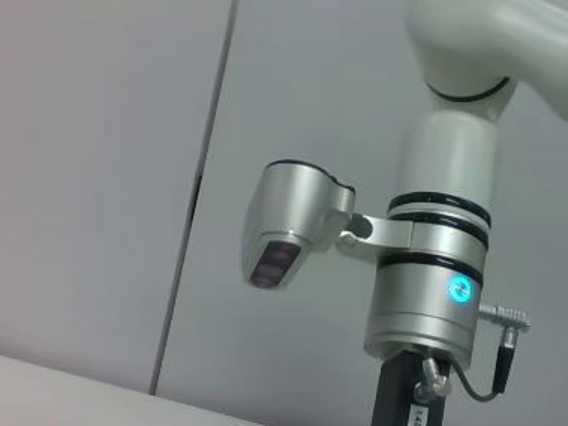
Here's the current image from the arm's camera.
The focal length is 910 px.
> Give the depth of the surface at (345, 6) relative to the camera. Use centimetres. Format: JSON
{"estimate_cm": 74.2}
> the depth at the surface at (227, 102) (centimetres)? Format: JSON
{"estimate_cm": 76.8}
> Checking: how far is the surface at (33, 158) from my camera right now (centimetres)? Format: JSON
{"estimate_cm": 80.0}
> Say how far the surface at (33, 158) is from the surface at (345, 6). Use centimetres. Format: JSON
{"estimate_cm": 29.5}
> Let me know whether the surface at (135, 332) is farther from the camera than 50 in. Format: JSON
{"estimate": false}
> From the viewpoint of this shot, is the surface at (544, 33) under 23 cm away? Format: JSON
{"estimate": false}
